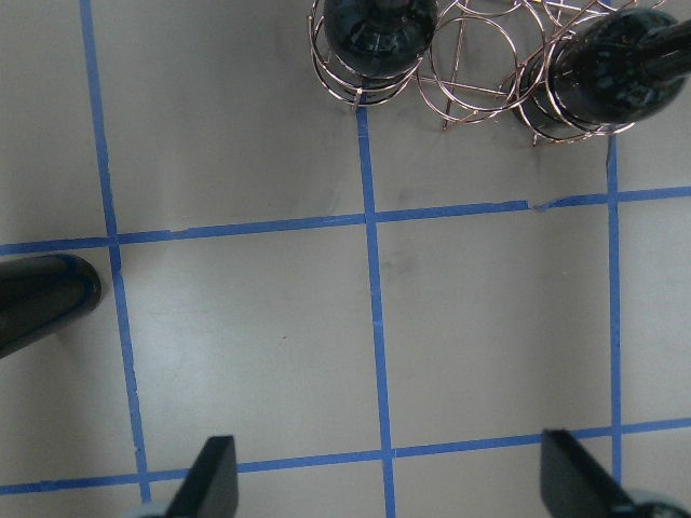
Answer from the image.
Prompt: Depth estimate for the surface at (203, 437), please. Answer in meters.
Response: 0.495 m

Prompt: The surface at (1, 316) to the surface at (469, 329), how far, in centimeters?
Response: 38.7 cm

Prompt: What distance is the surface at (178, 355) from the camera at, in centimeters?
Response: 48.5 cm

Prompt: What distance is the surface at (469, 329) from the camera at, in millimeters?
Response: 495 mm

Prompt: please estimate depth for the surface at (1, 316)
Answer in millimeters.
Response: 327 mm

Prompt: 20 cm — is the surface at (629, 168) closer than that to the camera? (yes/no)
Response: no

